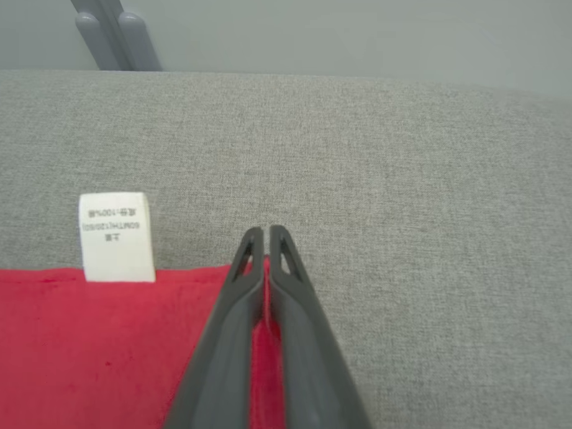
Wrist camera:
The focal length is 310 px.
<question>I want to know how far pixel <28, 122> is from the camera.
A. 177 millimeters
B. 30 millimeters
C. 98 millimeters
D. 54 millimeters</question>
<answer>A</answer>
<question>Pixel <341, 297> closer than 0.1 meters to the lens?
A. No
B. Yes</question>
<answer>A</answer>
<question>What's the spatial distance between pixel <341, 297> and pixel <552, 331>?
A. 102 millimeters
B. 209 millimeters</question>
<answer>A</answer>
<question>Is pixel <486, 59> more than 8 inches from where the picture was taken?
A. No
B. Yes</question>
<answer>B</answer>
